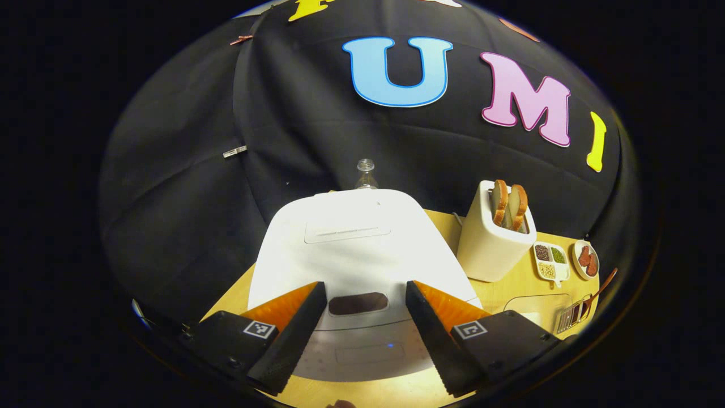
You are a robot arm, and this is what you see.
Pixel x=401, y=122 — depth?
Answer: Looks like 45.7 centimetres.
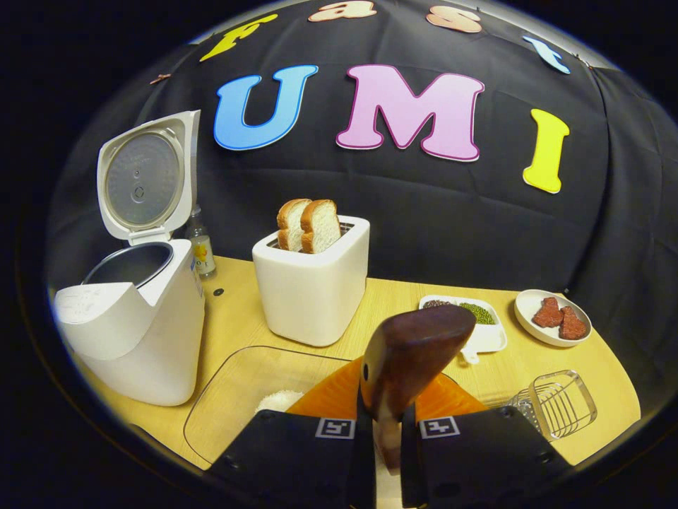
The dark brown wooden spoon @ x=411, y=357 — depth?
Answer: Looks like 5.3 centimetres.
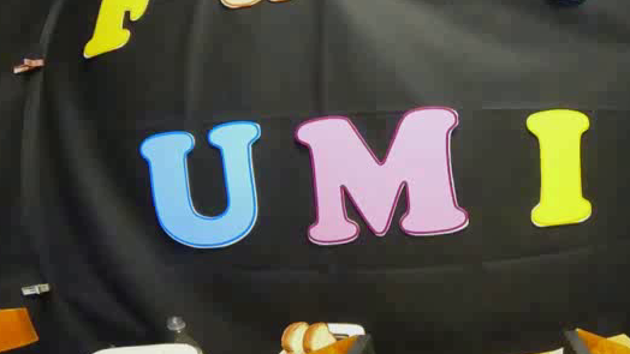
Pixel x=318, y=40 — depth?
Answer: Looks like 83.9 centimetres.
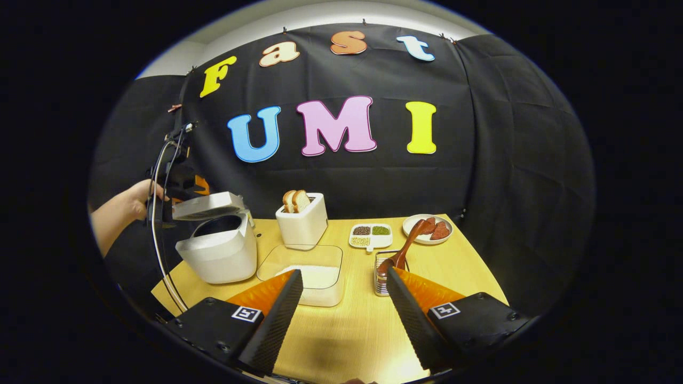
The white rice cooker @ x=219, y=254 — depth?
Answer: Looks like 34.4 centimetres.
